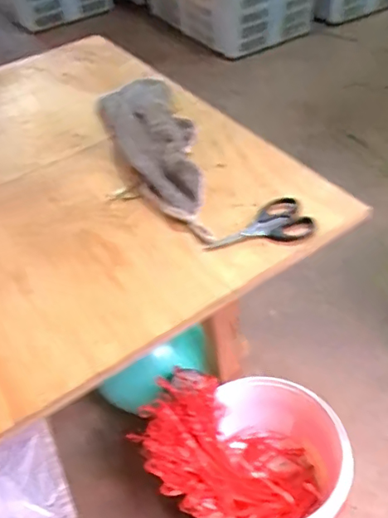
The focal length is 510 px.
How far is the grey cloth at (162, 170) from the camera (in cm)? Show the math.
Edges: (127, 83), (208, 244)
Real size: about 21.6 cm
Size in the image = sqrt((208 - 127)^2 + (244 - 83)^2) = 180 px
Depth = focal length * real size / size in the image = 510 * 21.6 / 180 = 61.2 cm
